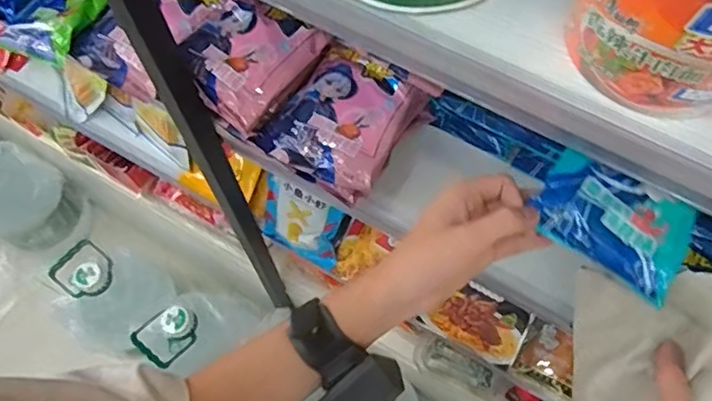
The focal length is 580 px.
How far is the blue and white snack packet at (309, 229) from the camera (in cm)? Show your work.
Edge pixels: (266, 175), (348, 219)
Actual size ≈ 14.3 cm
Size in the image = √((348 − 266)² + (219 − 175)²) = 93 px
Distance from the camera = focal length × actual size / size in the image = 580 × 14.3 / 93 = 89.2 cm
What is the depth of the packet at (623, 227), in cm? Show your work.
Edge pixels: (545, 176), (683, 263)
Actual size ≈ 12.9 cm
Size in the image = √((683 − 545)² + (263 − 176)²) = 163 px
Distance from the camera = focal length × actual size / size in the image = 580 × 12.9 / 163 = 45.9 cm
